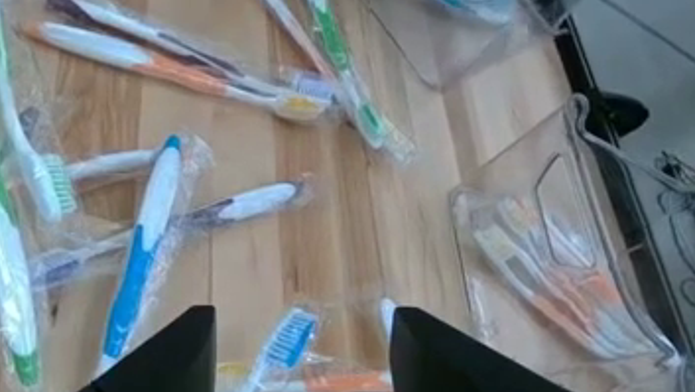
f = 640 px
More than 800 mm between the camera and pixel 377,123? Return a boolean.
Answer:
False
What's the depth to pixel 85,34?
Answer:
The camera is 31.9 cm from pixel 85,34.
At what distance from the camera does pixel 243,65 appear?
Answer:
Roughly 39.7 cm.
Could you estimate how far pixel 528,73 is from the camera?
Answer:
Maybe 68.0 cm.
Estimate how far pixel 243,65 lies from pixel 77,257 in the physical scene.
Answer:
Somewhere around 18.0 cm.
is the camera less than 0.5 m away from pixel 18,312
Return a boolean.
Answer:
True
